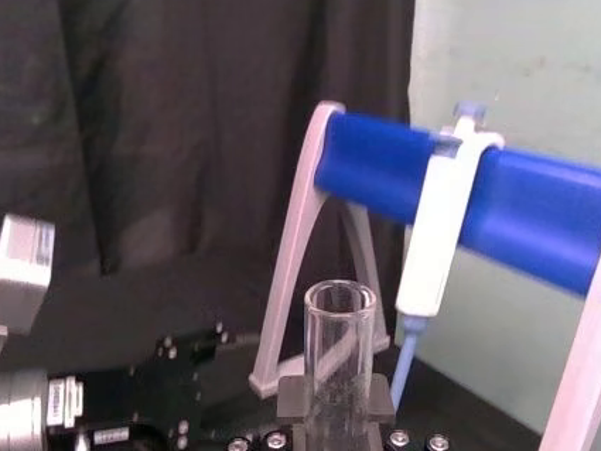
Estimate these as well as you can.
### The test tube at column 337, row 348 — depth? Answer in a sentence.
I'd estimate 5.4 inches.

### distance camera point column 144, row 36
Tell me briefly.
28.0 inches, roughly.

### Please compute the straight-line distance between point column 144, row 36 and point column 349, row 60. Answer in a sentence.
I get 11.8 inches.

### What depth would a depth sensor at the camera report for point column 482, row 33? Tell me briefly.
Roughly 31.0 inches from the viewpoint.

